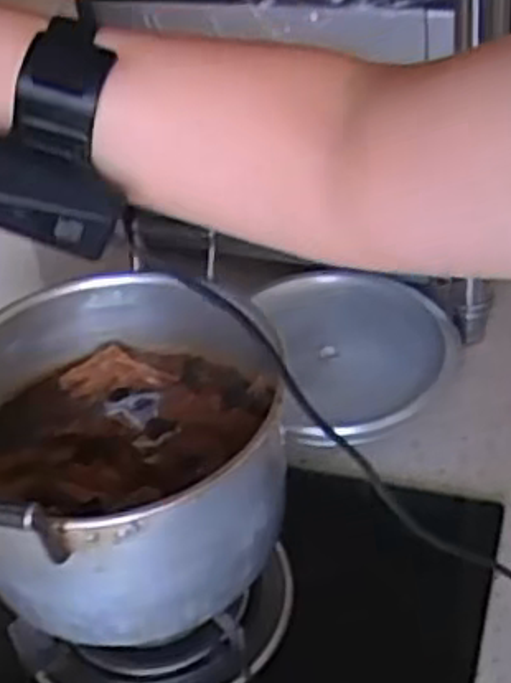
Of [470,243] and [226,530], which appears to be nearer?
[470,243]

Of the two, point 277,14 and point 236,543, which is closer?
point 236,543

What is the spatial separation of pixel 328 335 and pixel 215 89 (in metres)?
0.539

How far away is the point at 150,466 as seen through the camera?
2.104ft

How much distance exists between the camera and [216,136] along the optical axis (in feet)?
1.352

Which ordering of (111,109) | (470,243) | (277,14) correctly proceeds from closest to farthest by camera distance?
1. (470,243)
2. (111,109)
3. (277,14)

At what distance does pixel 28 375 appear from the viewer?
2.341ft

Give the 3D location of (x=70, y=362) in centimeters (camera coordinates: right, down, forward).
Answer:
(-14.0, 1.5, 73.0)

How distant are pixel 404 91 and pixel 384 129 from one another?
0.056ft

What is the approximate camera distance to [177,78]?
0.409 m

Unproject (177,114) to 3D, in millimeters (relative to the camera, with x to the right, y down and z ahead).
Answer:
(-33, -96, 409)

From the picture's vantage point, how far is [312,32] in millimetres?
845

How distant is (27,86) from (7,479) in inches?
12.72

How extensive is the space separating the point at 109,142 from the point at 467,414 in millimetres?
534

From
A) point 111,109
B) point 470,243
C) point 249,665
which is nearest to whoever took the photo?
point 470,243

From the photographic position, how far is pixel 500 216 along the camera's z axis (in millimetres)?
341

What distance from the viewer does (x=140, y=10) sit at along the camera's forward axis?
0.920m

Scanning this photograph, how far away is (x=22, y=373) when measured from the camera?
0.709 m

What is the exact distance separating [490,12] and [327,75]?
0.450 m

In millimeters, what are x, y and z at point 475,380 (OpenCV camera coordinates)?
(195, 33, 882)

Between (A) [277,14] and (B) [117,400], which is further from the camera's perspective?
(A) [277,14]

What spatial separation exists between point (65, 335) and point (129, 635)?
223 millimetres

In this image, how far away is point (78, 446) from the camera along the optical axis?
66.2 centimetres
